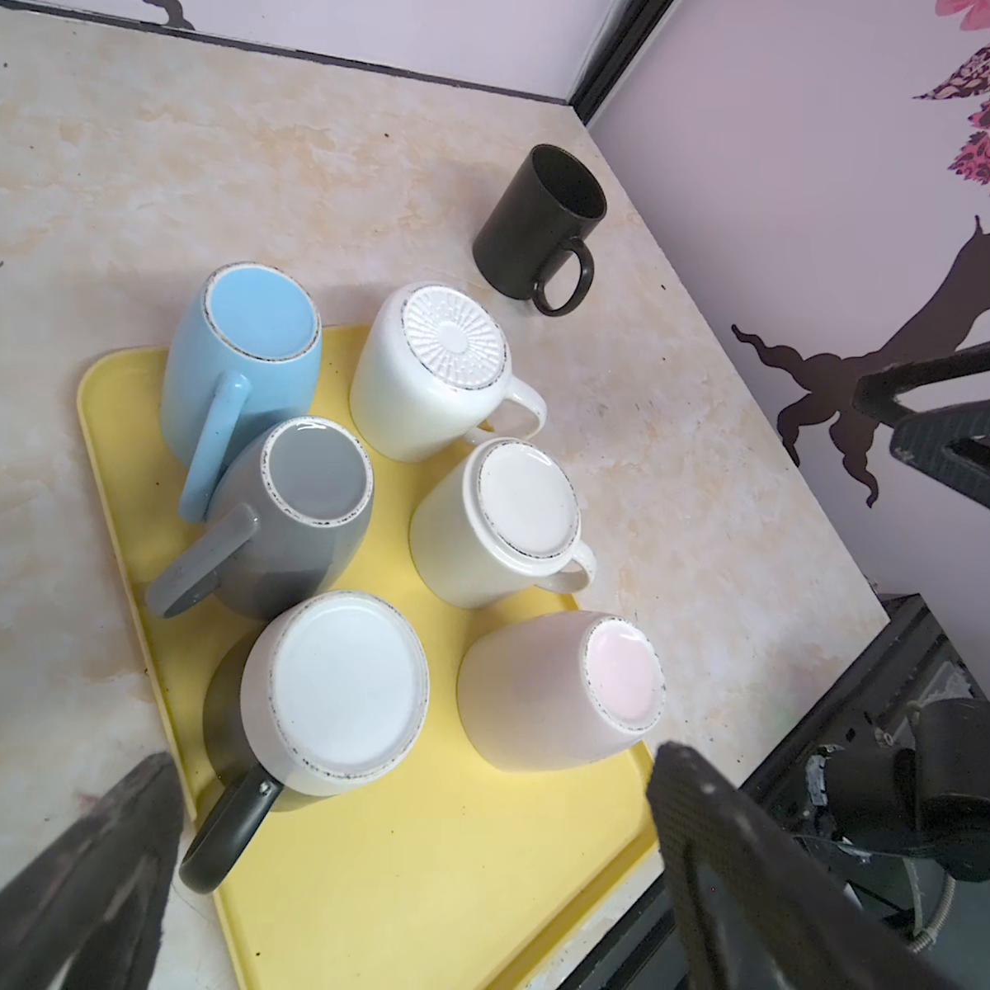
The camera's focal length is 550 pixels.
[request] With the camera looking straight north, which compass direction, west or east, leads from the white mug located at <497, 524> toward the handle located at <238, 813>?
[reply] west
[request] In the image, which direction should the black mug located at <541, 221> be nudged to increase its distance from the handle, right or left?
[reply] right
[request] Towing the handle and the black mug located at <541, 221> away from the lens together, is the handle the trailing one?
[reply] yes
[request] Switching sharp focus from the black mug located at <541, 221> to the handle, should the focus distance move farther or nearer?
[reply] nearer
[request] Suppose the image is mirrored top-to-bottom; is the black mug located at <541, 221> then positioned lower in it than the handle?
[reply] yes
